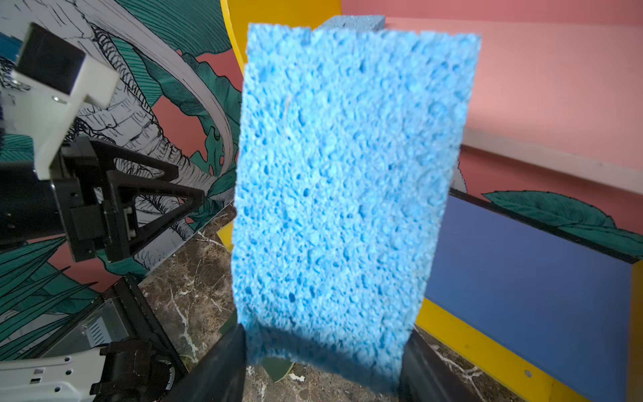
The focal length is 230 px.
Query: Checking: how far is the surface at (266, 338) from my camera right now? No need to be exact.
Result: The surface at (266, 338) sits 9 cm from the camera.
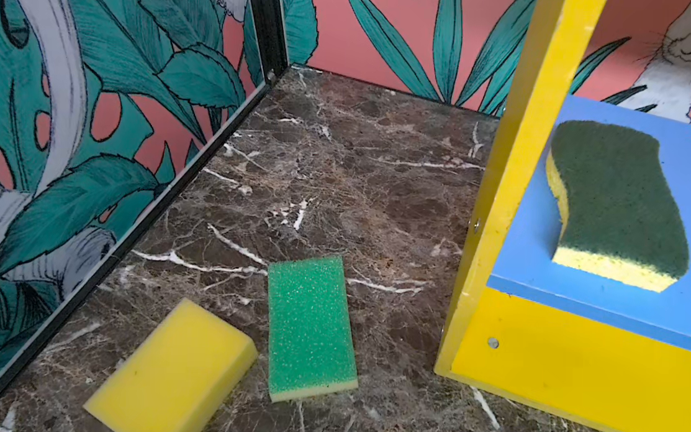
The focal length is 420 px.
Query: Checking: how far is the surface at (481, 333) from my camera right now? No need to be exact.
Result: The surface at (481, 333) sits 35 cm from the camera.
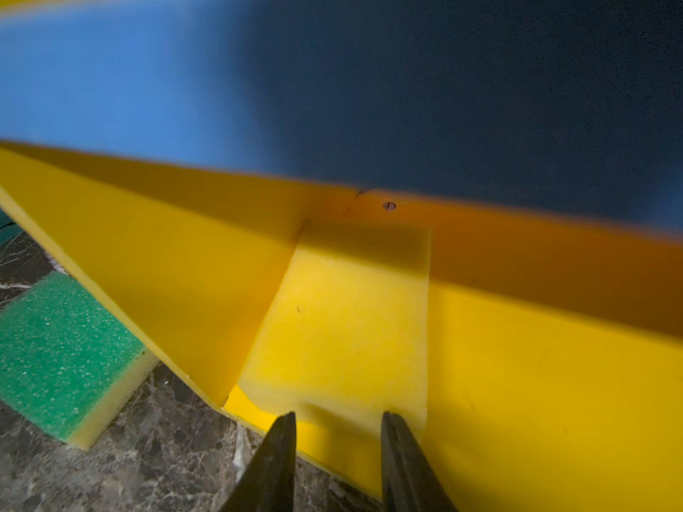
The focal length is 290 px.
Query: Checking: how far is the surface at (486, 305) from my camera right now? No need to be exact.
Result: The surface at (486, 305) sits 15 cm from the camera.
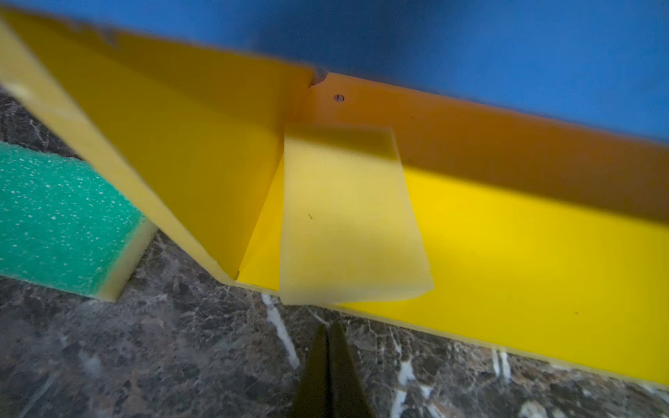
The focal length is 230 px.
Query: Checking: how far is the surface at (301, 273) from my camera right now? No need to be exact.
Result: The surface at (301, 273) sits 10 cm from the camera.
